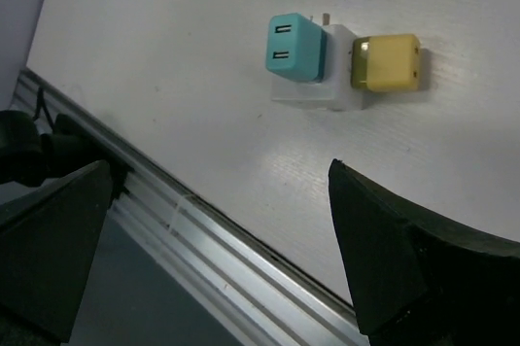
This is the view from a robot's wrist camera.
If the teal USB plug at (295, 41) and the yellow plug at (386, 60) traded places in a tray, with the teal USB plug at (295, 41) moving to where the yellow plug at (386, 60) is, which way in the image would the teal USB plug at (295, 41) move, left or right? right
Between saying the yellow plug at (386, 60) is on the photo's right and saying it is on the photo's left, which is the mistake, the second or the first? the second
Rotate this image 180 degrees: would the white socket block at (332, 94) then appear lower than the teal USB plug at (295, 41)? no
